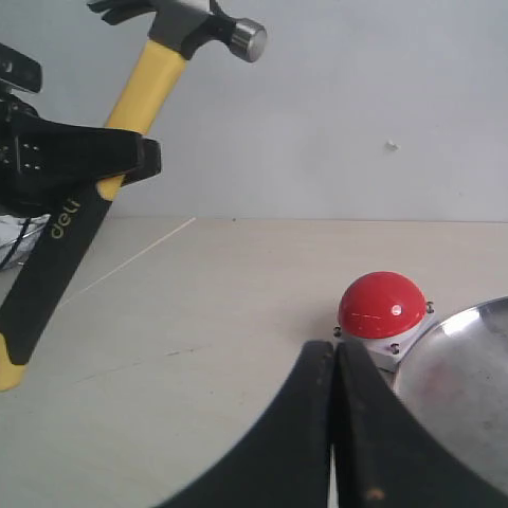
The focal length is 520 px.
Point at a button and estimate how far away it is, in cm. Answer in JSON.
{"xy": [382, 307], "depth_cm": 52.2}
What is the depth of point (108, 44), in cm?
95.2
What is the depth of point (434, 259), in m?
0.693
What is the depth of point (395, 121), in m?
0.747
